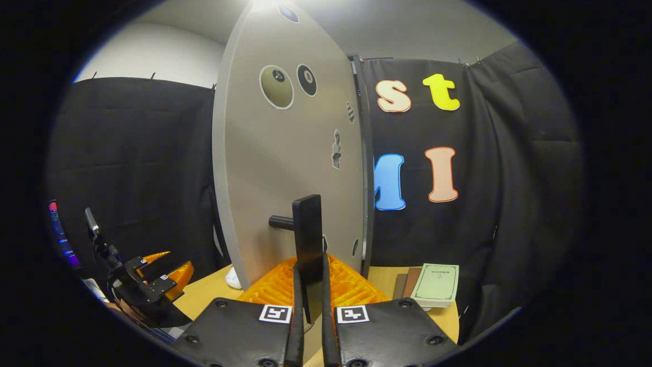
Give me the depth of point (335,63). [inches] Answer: Roughly 11.1 in.
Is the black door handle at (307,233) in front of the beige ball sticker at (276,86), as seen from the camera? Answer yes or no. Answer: Yes
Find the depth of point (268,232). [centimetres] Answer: About 12.9 cm from the camera.
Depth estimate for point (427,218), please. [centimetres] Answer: Roughly 76.3 cm from the viewpoint.
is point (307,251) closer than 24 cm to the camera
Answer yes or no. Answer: Yes
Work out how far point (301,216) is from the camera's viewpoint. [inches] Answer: Approximately 4.4 in.
